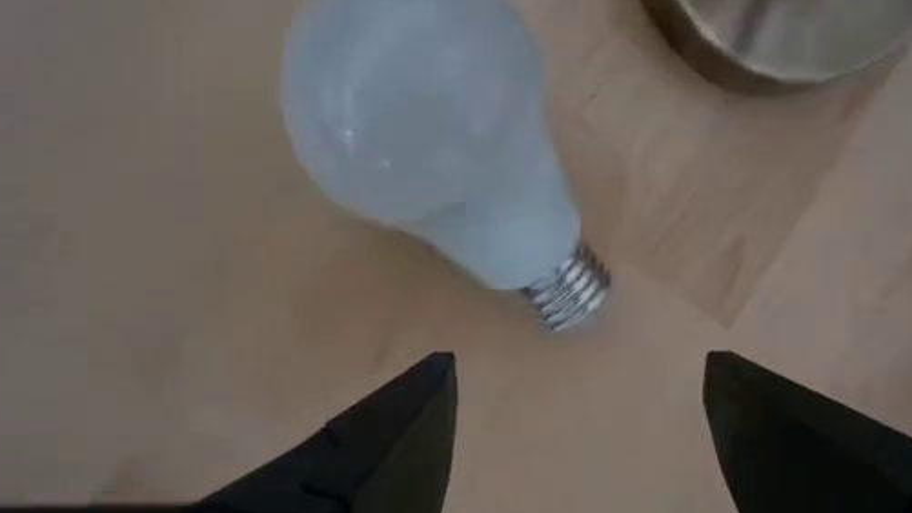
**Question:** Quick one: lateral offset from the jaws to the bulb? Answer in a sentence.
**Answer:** The lateral shift required before the jaws line up with the bulb is 3.0 cm left.

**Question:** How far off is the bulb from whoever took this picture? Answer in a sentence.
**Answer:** The distance from the camera to the bulb is 11.5 cm.

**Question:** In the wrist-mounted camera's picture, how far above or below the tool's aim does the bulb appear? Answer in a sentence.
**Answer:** According to the wrist camera, the bulb sits relative to the claw's center line at 4.4 cm up.

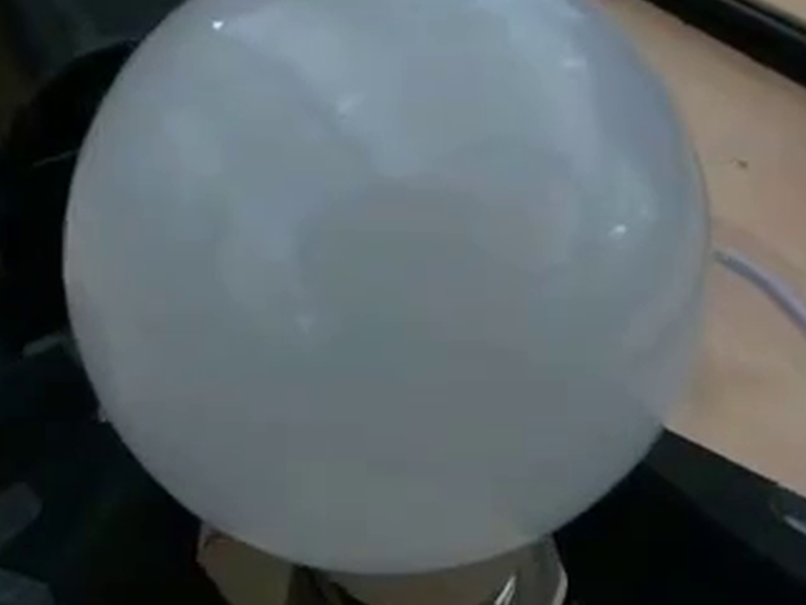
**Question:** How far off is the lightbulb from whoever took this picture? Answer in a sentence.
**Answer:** The distance from the camera to the lightbulb is 6.6 cm.

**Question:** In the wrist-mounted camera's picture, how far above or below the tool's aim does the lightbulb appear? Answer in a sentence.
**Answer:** According to the wrist camera, the lightbulb sits relative to the claw's center line at 3.4 cm up.

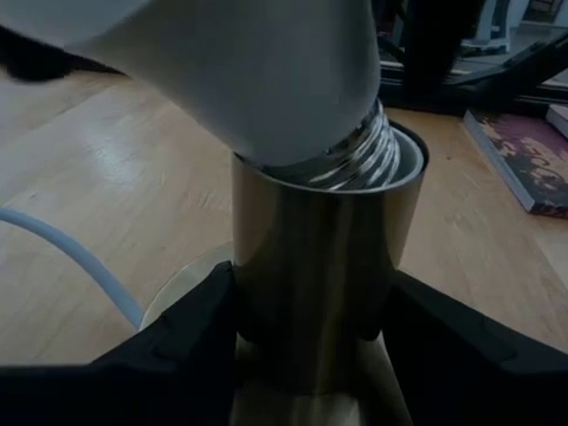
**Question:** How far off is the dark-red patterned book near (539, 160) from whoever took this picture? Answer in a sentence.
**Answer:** The distance from the camera to the dark-red patterned book near (539, 160) is 24.8 cm.

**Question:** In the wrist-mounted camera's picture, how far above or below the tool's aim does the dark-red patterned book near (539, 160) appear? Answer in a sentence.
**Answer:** According to the wrist camera, the dark-red patterned book near (539, 160) sits relative to the claw's center line at 0.5 cm up.

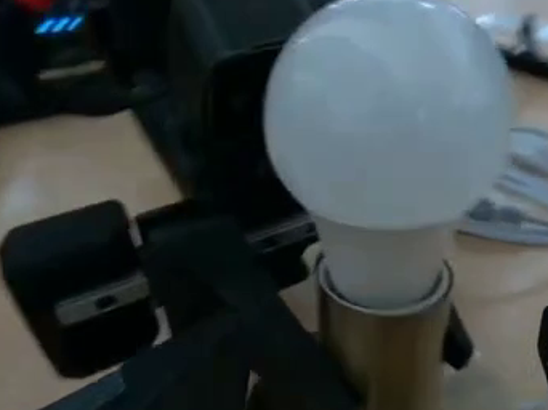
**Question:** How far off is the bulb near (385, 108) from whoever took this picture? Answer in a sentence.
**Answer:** The distance from the camera to the bulb near (385, 108) is 10.4 cm.

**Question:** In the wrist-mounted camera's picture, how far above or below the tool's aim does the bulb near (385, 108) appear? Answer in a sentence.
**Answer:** According to the wrist camera, the bulb near (385, 108) sits relative to the claw's center line at 4.3 cm up.

